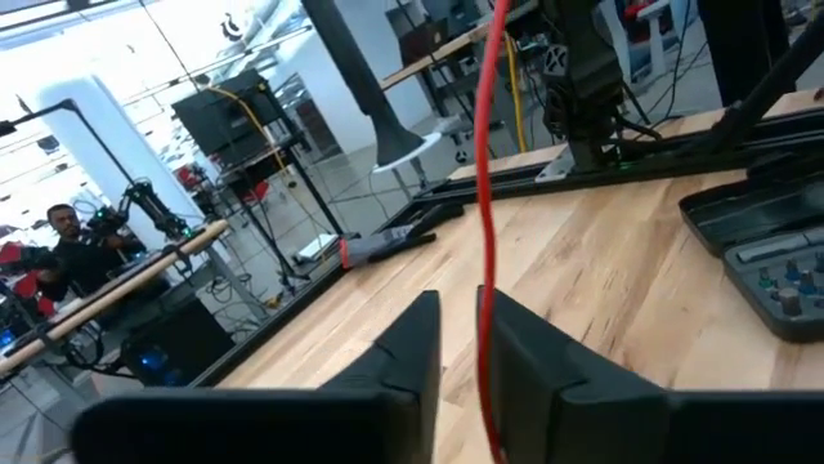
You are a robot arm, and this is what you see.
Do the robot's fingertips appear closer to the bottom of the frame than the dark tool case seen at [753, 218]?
yes

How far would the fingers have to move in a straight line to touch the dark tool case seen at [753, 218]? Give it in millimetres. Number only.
359

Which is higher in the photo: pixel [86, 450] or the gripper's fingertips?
the gripper's fingertips

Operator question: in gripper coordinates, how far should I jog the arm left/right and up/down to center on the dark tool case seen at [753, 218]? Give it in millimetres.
270 right; 48 down

